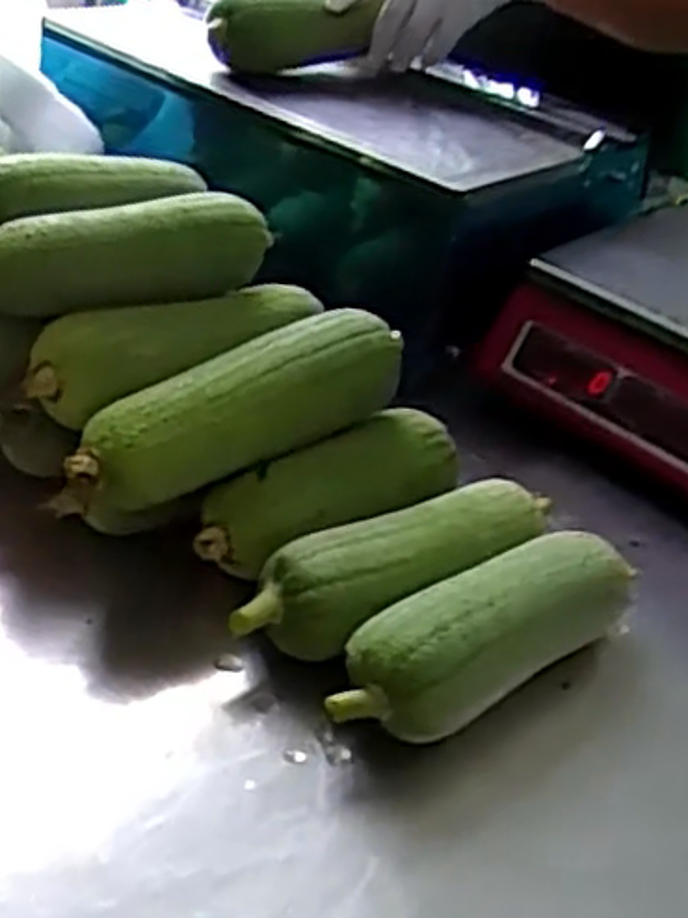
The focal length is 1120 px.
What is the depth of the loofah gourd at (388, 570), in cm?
62.2
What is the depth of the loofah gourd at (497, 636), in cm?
58.4
